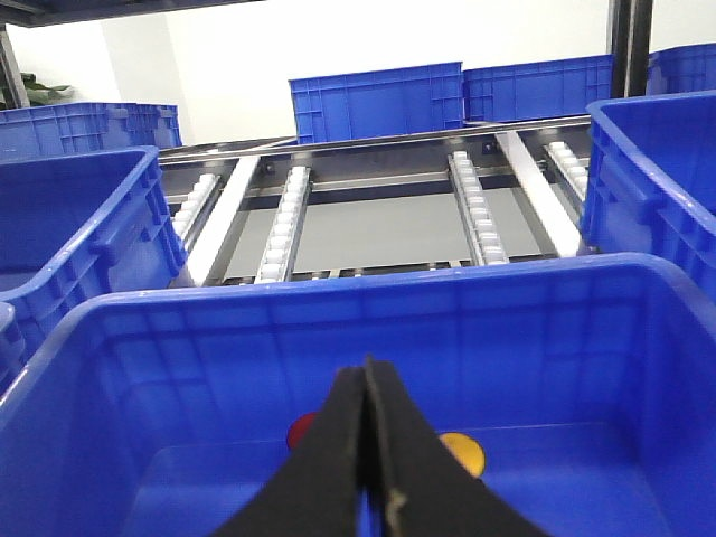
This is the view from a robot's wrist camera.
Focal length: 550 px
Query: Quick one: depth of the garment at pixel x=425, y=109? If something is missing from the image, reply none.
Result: none
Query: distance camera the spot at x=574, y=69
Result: About 1.693 m.
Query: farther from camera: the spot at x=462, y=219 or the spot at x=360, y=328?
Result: The spot at x=462, y=219.
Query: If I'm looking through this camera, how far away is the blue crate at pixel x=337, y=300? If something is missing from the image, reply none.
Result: About 0.402 m.
